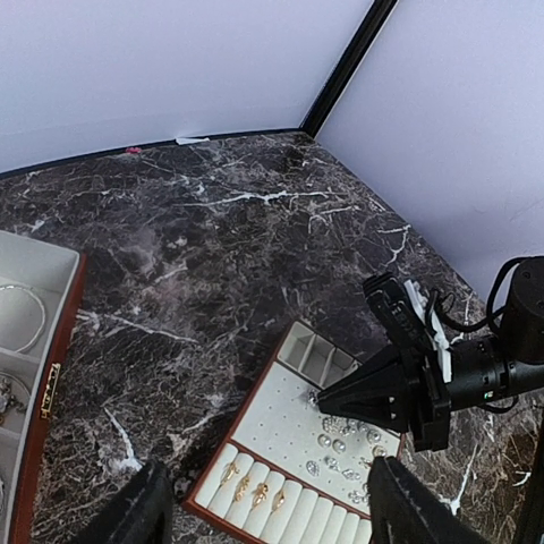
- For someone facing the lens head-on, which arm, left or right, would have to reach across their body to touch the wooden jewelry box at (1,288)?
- Left
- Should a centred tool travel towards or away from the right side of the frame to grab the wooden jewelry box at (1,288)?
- Away from
